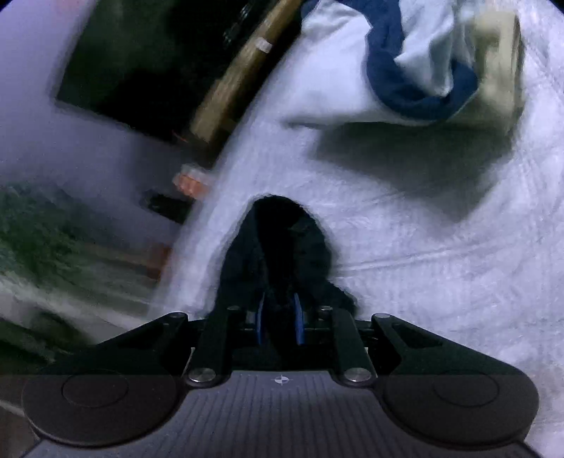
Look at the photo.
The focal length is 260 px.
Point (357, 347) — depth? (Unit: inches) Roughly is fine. 3 inches
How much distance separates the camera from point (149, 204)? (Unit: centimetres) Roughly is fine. 107 centimetres
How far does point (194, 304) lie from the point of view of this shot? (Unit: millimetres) 461 millimetres
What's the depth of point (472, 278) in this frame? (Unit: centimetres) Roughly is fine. 12 centimetres
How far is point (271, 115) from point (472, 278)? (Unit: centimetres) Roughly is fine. 39 centimetres
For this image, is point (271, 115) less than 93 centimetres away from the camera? yes
